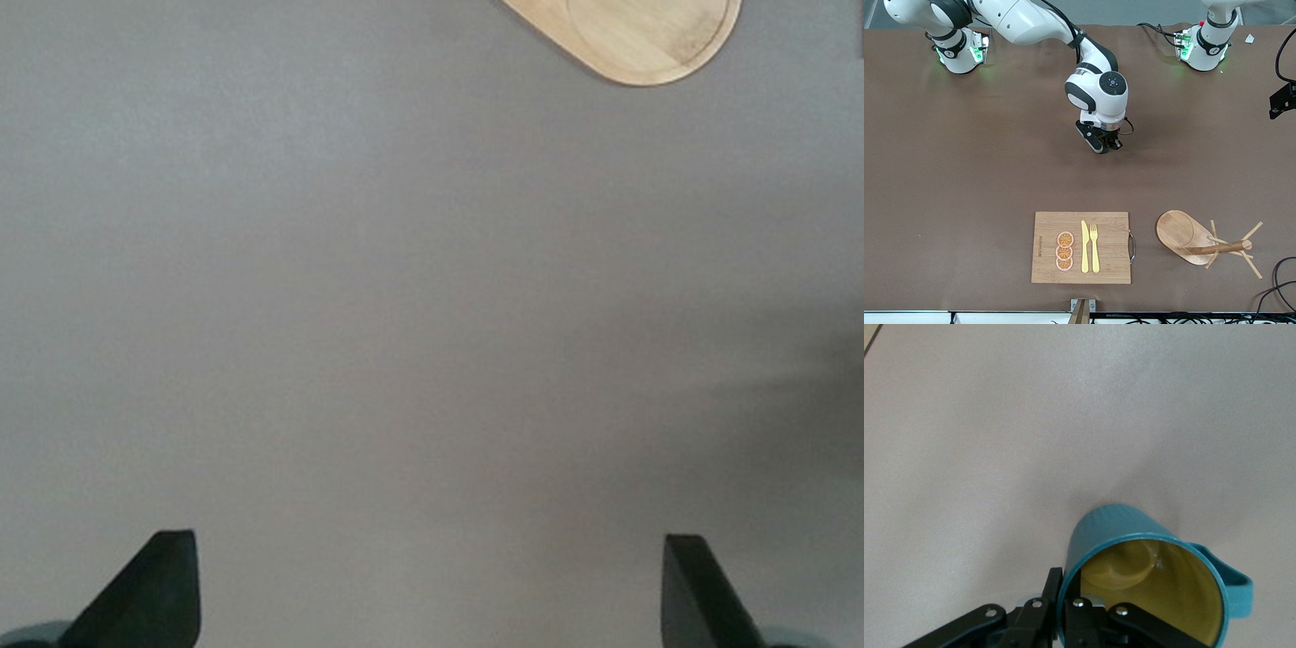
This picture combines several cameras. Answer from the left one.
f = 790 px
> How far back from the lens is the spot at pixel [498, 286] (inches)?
24.6in
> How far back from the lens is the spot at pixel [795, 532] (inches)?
25.6in
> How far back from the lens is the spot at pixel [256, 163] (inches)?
24.4in
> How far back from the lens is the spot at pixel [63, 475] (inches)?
27.3in
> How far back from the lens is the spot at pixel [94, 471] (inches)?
27.2in
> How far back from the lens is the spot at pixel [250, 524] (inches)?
27.1in
